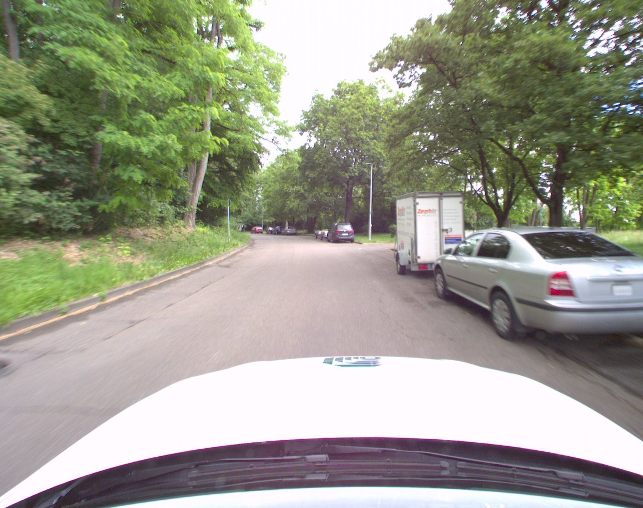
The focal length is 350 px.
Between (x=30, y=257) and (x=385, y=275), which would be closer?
(x=30, y=257)

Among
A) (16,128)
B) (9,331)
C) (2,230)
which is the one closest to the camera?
(9,331)

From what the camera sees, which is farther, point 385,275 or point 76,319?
point 385,275

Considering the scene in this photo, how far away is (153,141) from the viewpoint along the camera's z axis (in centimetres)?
973

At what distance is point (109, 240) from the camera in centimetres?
1141

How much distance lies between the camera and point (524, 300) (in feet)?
13.4

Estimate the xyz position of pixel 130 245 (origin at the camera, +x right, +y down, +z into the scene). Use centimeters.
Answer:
(-615, -31, 1208)

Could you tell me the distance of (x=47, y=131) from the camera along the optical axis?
9.05m

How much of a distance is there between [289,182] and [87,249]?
45672mm

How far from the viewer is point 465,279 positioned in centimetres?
572

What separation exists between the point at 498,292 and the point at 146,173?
9422 millimetres

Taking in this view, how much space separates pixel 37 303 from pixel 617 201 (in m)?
53.4

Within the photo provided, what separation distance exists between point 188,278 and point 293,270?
10.2 feet

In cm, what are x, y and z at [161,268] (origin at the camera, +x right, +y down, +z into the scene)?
(-439, 38, 1032)

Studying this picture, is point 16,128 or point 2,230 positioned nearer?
point 16,128

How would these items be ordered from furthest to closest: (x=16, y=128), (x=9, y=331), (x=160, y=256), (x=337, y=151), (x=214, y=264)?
1. (x=337, y=151)
2. (x=214, y=264)
3. (x=160, y=256)
4. (x=16, y=128)
5. (x=9, y=331)

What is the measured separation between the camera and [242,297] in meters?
7.80

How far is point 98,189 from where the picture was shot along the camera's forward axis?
1108 cm

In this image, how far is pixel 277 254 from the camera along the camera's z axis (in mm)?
17881

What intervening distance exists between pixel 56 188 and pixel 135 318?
540 centimetres

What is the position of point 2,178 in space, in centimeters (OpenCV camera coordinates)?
(-596, -143, 704)

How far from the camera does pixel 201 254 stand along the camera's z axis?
14028mm

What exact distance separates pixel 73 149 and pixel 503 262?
1073cm
